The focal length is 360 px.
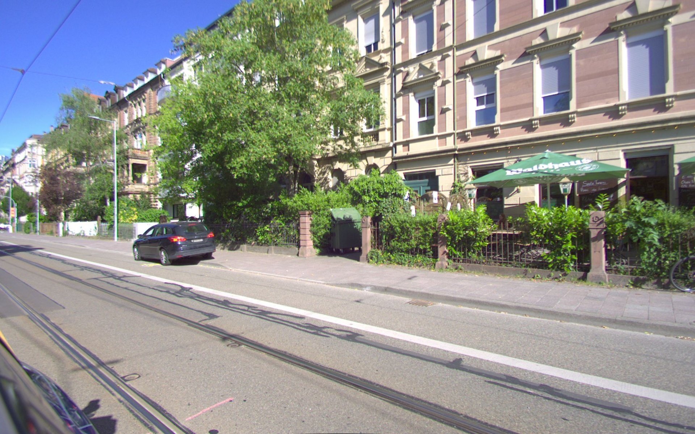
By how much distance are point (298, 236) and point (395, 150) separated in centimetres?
707

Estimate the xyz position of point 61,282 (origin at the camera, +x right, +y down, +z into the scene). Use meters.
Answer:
(-7.44, 1.72, 9.58)

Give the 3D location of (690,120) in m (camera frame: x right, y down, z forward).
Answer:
(10.35, -2.75, 10.74)

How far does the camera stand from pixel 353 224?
1371 cm

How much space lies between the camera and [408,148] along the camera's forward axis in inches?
676

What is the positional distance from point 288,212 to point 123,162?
28.8m

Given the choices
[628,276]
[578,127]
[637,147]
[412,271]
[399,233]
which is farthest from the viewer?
[578,127]

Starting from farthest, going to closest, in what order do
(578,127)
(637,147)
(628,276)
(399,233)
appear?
1. (578,127)
2. (637,147)
3. (399,233)
4. (628,276)

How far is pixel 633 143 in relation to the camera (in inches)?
462

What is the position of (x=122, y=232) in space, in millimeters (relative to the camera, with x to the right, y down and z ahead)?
(-16414, 1167, 26938)

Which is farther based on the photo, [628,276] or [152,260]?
[152,260]

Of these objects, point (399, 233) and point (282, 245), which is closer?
point (399, 233)

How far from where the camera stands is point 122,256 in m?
17.8

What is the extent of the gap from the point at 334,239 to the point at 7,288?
933 cm

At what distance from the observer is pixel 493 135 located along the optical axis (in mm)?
14701

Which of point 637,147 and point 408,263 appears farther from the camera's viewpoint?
point 637,147

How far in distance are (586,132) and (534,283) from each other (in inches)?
290

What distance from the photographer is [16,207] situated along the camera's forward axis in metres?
63.3

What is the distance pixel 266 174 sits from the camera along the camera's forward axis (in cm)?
1521

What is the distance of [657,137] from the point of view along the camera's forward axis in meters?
11.4

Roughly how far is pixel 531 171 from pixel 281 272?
26.0 ft

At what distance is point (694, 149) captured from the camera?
10.8 m

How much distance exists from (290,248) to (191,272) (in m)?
3.71
